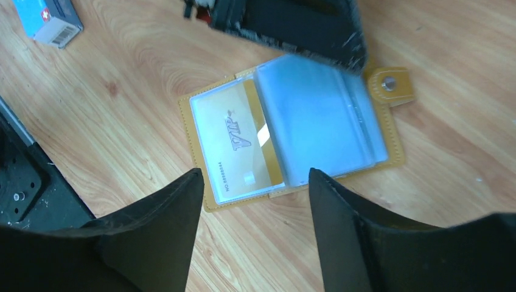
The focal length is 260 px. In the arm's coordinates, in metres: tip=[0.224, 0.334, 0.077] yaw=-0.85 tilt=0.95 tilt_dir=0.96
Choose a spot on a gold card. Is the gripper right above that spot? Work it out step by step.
Gold card: pixel (234, 146)
Going straight down, the gripper lands at: (269, 170)
Error right in the image ≈ -0.030 m
Error up in the image ≈ 0.019 m
Image right, in the arm's axes = (cos(yaw), sin(yaw)) = (cos(-0.85), sin(-0.85)) = (0.660, -0.751)
Image up, in the arm's axes = (-sin(yaw), cos(yaw)) = (0.751, 0.660)
Move = error right × image right + error up × image up = -0.030 × (0.660, -0.751) + 0.019 × (0.751, 0.660) = (-0.006, 0.035) m
Goal = tip + move = (0.224, 0.334) + (-0.006, 0.035) = (0.218, 0.369) m
Distance to move = √((-0.006)² + 0.035²) = 0.036 m
Lined up (within 0.02 m)? 0.036 ≥ 0.02, so no
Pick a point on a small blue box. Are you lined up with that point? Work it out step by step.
Small blue box: pixel (47, 20)
Going straight down, the gripper lands at: (269, 170)
Error right in the image ≈ -0.210 m
Error up in the image ≈ 0.140 m
Image right, in the arm's axes = (cos(yaw), sin(yaw)) = (cos(-0.85), sin(-0.85)) = (0.660, -0.751)
Image up, in the arm's axes = (-sin(yaw), cos(yaw)) = (0.751, 0.660)
Move = error right × image right + error up × image up = -0.210 × (0.660, -0.751) + 0.140 × (0.751, 0.660) = (-0.033, 0.250) m
Goal = tip + move = (0.224, 0.334) + (-0.033, 0.250) = (0.191, 0.584) m
Distance to move = √((-0.033)² + 0.250²) = 0.252 m
Lined up (within 0.02 m)? 0.252 ≥ 0.02, so no
